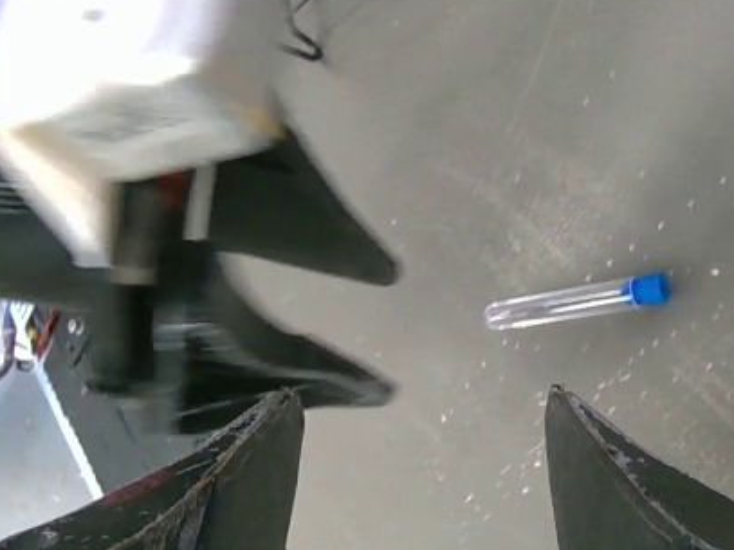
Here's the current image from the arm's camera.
Prompt: Measure point 305,464 to point 531,118, straight line. (Unit: cm) Return JSON.
Response: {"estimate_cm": 23.1}

Prompt: Give the 3D distance separating point 271,190 and point 612,128. (Unit: cm) Return JSON.
Response: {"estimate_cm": 16.3}

Prompt: Range to point 271,190 (cm)? Return JSON.
Response: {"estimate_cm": 24.4}

Prompt: Could you work out the distance between point 426,345 and point 648,516 (cm)? Return JSON.
Response: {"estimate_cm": 28.7}

Prompt: Compute the depth of point 612,128 in camera coordinates. (Unit: cm) Return JSON.
Response: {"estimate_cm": 31.4}

Prompt: Quick one: point 648,516 or point 426,345, which is farther out from the camera? Return JSON.
Response: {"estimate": "point 426,345"}

